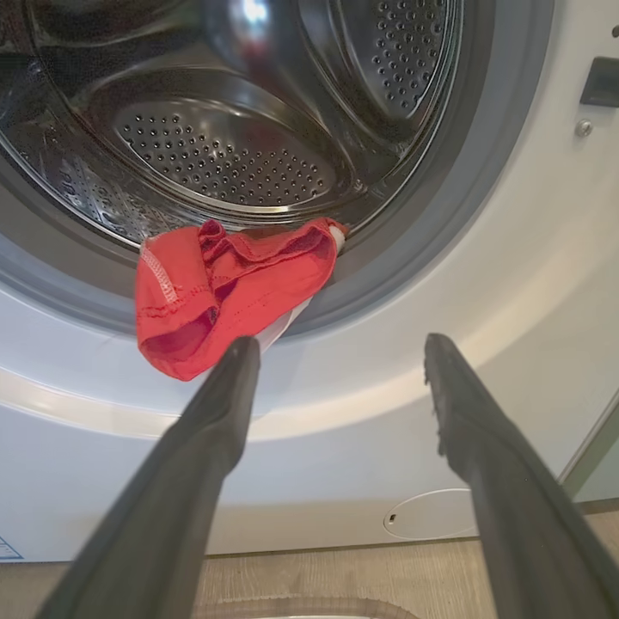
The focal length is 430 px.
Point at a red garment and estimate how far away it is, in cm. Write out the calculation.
Location: (210, 284)
Edges: (136, 302), (311, 298)
Apparent size = √((311 − 136)² + (302 − 298)²) = 175 px
Actual size ≈ 9.6 cm
Distance from the camera = focal length × actual size ÷ apparent size = 430 × 9.6 ÷ 175 = 23.6 cm
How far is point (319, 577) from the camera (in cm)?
45.4
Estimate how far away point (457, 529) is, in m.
0.450
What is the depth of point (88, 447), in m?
0.306
